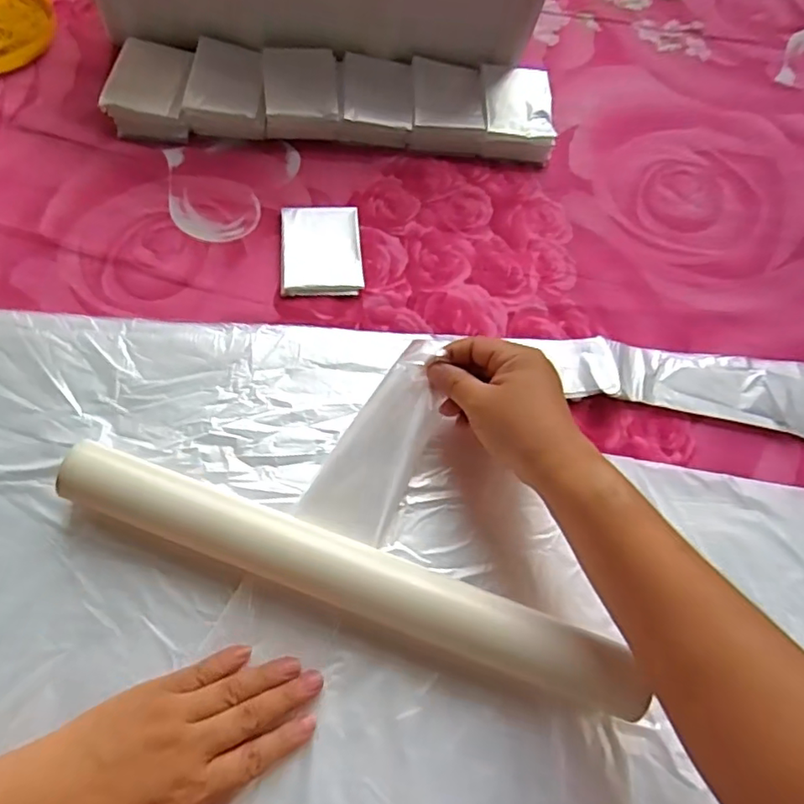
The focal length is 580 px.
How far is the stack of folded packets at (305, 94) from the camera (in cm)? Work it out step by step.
Opposite edges: (299, 48), (299, 139)
True size ~ 8.2 cm
Size in the image = 139 - 48 = 91 px
Depth = focal length * true size / size in the image = 580 * 8.2 / 91 = 52.3 cm
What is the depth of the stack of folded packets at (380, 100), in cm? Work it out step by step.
Opposite edges: (376, 57), (376, 145)
True size ~ 8.0 cm
Size in the image = 145 - 57 = 88 px
Depth = focal length * true size / size in the image = 580 * 8.0 / 88 = 52.7 cm
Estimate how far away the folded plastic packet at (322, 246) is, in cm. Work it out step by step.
Opposite edges: (322, 207), (322, 296)
True size ~ 7.3 cm
Size in the image = 296 - 207 = 89 px
Depth = focal length * true size / size in the image = 580 * 7.3 / 89 = 47.6 cm
